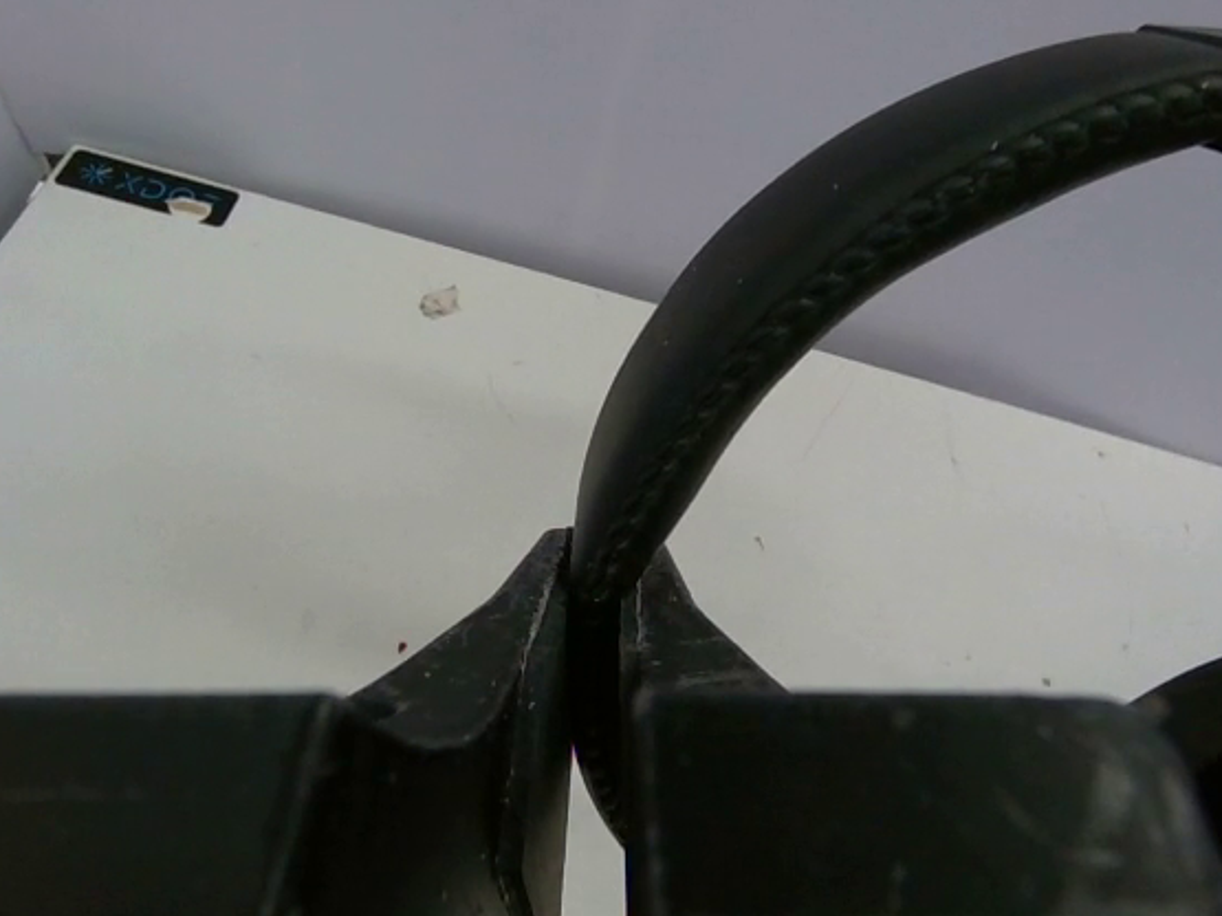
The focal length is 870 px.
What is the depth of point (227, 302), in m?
0.55
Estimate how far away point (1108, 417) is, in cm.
67.0
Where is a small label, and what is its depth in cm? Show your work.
Pixel: (104, 175)
Edge pixels: (64, 165), (230, 210)
Apparent size = √((230 - 64)² + (210 - 165)²) = 172 px
Actual size ≈ 11.1 cm
Distance from the camera = focal length × actual size / apparent size = 870 × 11.1 / 172 = 56.1 cm
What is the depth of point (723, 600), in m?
0.53
